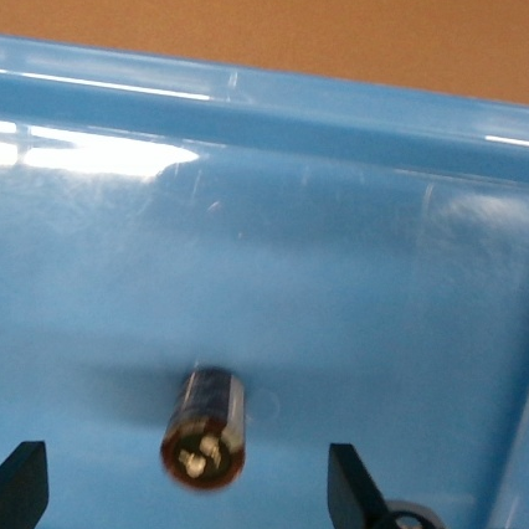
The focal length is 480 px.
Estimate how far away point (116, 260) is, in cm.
19.9
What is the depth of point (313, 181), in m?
0.188
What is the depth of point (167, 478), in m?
0.223
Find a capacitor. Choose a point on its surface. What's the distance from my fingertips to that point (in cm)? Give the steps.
Where the fingertips would meet: pixel (187, 470), depth ≈ 16.4 cm
Capacitor: pixel (205, 426), depth ≈ 16.4 cm
Ahead = object depth - fingertip depth = 16.4 - 16.4 = 0.0 cm
Right of the fingertips ≈ 0.6 cm
Down from the fingertips ≈ -1.5 cm
Total distance = √(ahead² + right² + down²) = √(0.0² + 0.6² + (-1.5)²) = 1.6 cm
